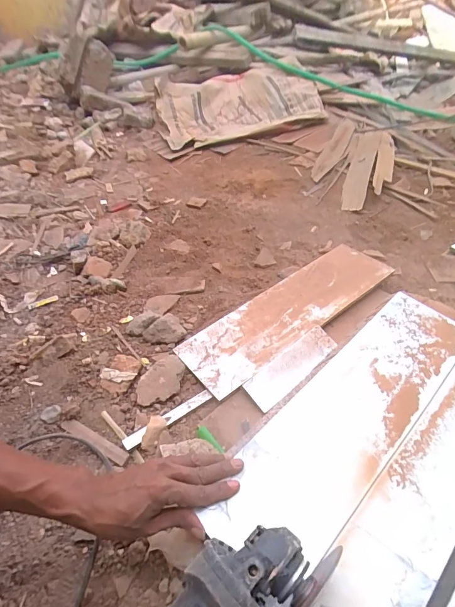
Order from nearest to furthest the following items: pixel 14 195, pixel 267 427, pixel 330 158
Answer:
1. pixel 267 427
2. pixel 14 195
3. pixel 330 158

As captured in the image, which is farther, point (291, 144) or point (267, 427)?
point (291, 144)

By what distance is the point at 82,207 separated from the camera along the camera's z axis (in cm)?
102.9

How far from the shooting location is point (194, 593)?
0.967 feet

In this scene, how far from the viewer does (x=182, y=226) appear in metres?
0.962

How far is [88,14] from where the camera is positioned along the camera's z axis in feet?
5.819

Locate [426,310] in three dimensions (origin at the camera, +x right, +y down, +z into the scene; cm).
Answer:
(34.0, 1.2, 60.2)

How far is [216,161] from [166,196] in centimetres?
24.7

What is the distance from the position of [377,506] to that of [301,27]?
2.072 m

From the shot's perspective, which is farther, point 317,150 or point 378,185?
point 317,150

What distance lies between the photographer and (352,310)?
730mm

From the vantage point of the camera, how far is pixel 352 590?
1.125ft

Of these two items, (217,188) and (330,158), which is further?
(330,158)

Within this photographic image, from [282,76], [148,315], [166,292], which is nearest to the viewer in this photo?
[148,315]

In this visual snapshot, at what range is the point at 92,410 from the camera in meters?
0.565

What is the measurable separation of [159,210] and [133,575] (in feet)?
2.754

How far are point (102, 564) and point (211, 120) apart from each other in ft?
4.539

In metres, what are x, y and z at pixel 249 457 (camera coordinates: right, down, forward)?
(0.026, 0.187, 0.429)

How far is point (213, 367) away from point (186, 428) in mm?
115

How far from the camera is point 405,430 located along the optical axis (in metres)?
0.456

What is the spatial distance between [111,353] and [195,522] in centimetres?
35.4

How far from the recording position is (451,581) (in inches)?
15.69

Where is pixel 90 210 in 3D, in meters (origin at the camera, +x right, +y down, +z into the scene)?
(-0.399, -0.271, 1.023)
